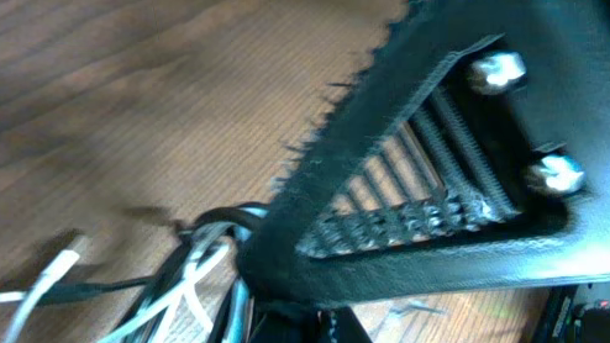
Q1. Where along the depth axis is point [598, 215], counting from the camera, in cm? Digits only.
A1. 6.3

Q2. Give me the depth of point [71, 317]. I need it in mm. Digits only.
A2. 213

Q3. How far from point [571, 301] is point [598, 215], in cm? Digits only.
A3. 39.4

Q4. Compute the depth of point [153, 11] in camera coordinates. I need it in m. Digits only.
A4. 0.277

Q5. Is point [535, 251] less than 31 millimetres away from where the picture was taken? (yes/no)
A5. No.

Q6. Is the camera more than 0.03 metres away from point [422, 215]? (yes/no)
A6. Yes.

